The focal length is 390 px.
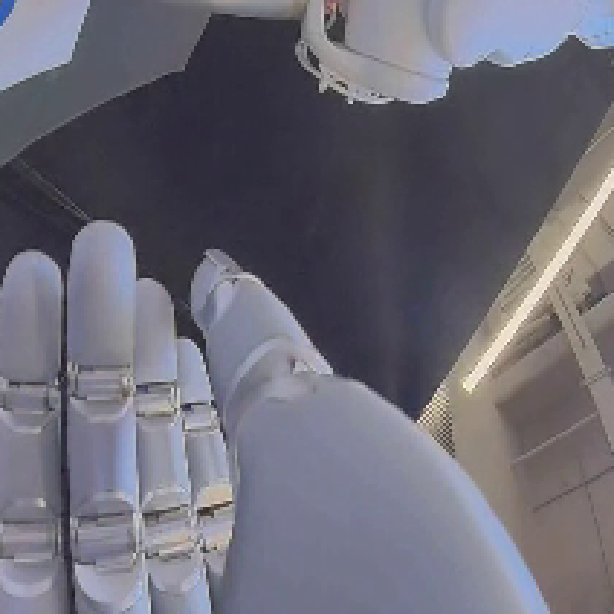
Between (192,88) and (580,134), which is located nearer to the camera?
(192,88)

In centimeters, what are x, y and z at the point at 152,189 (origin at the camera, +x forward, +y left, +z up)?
(102.4, 41.0, 26.9)

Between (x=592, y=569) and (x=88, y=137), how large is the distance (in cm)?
302.3

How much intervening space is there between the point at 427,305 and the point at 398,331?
124 millimetres

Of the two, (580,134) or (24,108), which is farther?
(580,134)

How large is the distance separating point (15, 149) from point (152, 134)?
701 mm

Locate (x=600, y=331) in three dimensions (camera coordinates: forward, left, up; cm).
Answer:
(245.6, -214.7, -1.3)

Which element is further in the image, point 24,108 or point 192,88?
point 192,88

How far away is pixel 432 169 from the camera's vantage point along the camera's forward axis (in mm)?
1177

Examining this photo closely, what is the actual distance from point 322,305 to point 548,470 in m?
2.175

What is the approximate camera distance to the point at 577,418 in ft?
7.956

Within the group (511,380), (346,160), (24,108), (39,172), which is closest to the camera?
(24,108)

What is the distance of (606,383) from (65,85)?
9.014 ft

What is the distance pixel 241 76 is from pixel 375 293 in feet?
2.172

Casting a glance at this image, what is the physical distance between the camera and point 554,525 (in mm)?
2165

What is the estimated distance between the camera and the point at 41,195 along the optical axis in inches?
33.58

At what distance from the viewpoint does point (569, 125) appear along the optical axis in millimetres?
1201

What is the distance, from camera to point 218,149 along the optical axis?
103.8 centimetres

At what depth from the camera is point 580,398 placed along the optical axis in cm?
246.5

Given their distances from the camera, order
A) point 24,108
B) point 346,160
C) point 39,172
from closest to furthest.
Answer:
point 24,108, point 39,172, point 346,160

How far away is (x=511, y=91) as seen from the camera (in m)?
1.131

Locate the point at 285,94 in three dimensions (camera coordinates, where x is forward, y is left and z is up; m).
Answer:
(1.026, 0.054, 0.459)

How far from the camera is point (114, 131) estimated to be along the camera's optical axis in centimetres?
94.3
